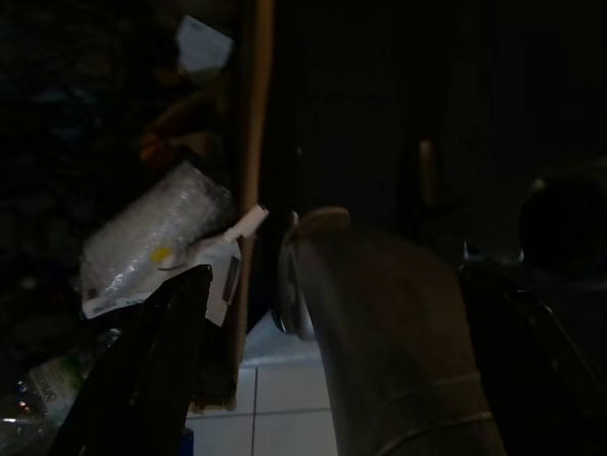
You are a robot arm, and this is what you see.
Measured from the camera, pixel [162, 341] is 8cm away.
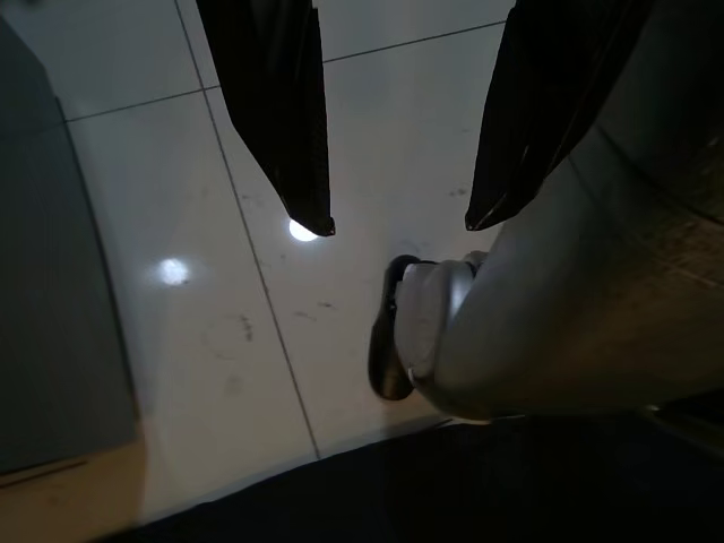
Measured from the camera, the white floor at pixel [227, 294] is 60cm away.
